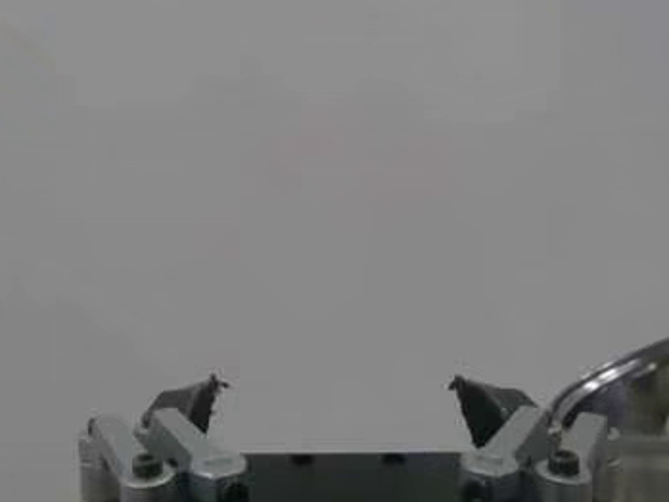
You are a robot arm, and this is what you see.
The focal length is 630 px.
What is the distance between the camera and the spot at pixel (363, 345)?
709mm from the camera.
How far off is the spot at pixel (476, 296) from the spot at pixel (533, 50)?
The distance is about 294mm.
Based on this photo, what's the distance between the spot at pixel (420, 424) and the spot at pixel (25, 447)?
Roughly 438mm.
